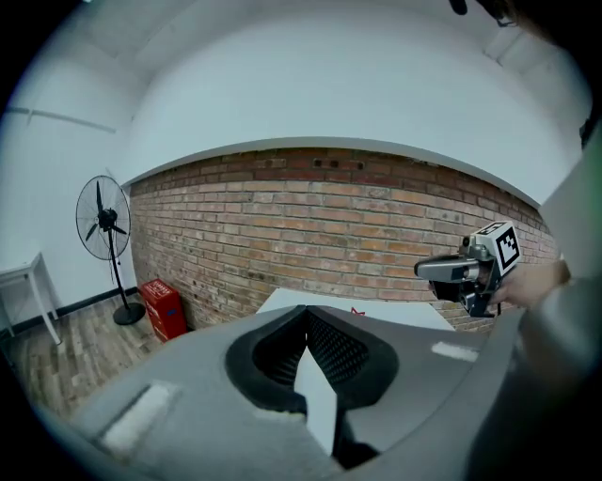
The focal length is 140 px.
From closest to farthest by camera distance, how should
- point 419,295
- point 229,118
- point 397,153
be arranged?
point 397,153 → point 229,118 → point 419,295

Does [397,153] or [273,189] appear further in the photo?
[273,189]

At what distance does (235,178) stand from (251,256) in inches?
17.06

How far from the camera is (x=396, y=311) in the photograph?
20.80 inches

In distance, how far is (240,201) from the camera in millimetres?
712

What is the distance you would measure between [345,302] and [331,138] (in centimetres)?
70.0

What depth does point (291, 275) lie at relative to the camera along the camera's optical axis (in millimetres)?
696

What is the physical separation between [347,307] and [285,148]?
0.80 m

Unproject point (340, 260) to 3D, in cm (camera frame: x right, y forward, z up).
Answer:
(17.4, 63.8, -10.0)

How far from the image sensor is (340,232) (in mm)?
626

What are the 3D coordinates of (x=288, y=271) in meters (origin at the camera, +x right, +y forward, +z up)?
(-0.070, 0.696, -0.160)

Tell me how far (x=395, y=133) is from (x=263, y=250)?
77.6cm

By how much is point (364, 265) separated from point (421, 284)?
0.33 metres

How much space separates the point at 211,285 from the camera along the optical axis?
828 mm

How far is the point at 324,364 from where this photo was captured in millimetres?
74

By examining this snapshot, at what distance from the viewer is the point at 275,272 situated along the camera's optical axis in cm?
71.3

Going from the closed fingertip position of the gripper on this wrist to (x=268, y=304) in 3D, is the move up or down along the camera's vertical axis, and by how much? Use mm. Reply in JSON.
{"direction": "down", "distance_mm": 225}

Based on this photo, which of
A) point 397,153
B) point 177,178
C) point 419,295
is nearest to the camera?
point 397,153

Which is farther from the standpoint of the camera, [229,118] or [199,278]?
[199,278]

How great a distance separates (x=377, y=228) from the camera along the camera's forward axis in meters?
0.59

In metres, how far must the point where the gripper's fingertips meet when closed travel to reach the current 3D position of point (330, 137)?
0.57

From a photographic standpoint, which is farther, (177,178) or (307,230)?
(177,178)

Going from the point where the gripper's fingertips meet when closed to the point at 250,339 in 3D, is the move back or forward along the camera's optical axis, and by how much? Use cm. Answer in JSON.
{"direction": "back", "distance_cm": 5.5}

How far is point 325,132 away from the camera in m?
0.46

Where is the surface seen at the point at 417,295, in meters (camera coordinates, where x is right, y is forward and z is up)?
(0.578, 0.574, -0.285)

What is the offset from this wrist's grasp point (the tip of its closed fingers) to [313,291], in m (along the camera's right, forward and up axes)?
(0.048, 0.570, -0.209)

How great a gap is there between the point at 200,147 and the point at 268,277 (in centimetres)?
78.4
